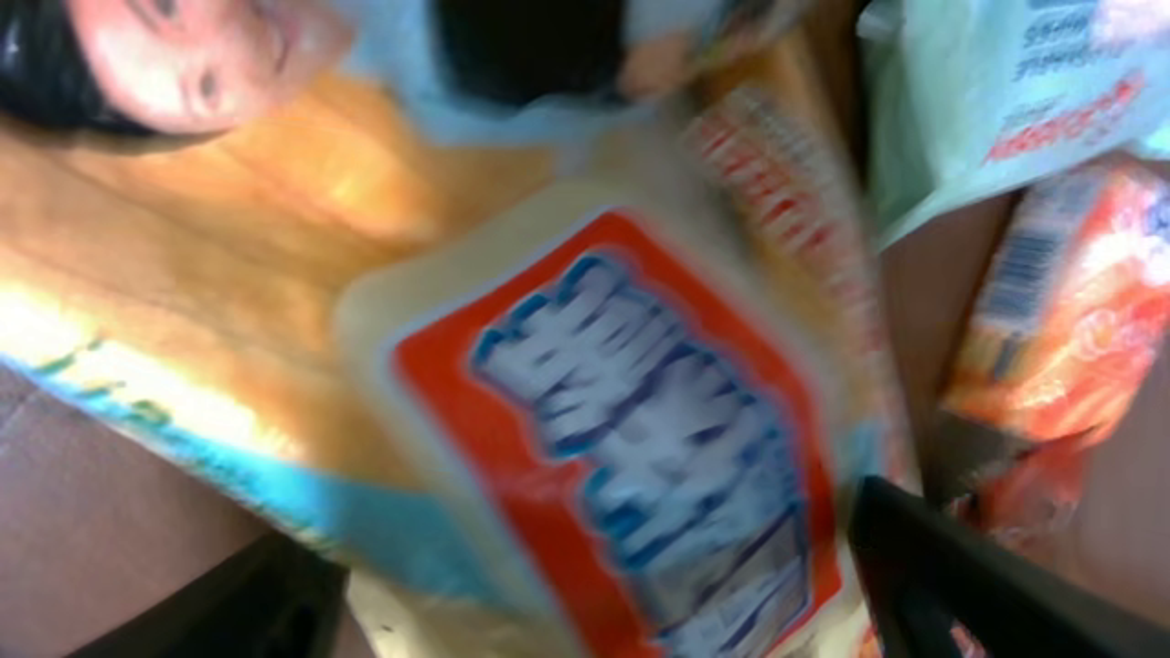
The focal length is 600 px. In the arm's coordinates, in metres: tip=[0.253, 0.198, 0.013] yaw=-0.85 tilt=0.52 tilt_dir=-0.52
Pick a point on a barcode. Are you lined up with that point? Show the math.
Barcode: pixel (1013, 302)
Going straight down, the gripper lands at: (578, 544)
Error right in the image ≈ 0.141 m
Error up in the image ≈ 0.023 m
Image right, in the arm's axes = (cos(yaw), sin(yaw)) = (cos(-0.85), sin(-0.85)) = (0.660, -0.751)
Image up, in the arm's axes = (-sin(yaw), cos(yaw)) = (0.751, 0.660)
Move = error right × image right + error up × image up = 0.141 × (0.660, -0.751) + 0.023 × (0.751, 0.660) = (0.110, -0.091) m
New position = tip + move = (0.253, 0.198) + (0.110, -0.091) = (0.363, 0.107) m
Distance to move = √(0.110² + (-0.091)²) = 0.143 m
Lined up (within 0.02 m)? 0.143 ≥ 0.02, so no
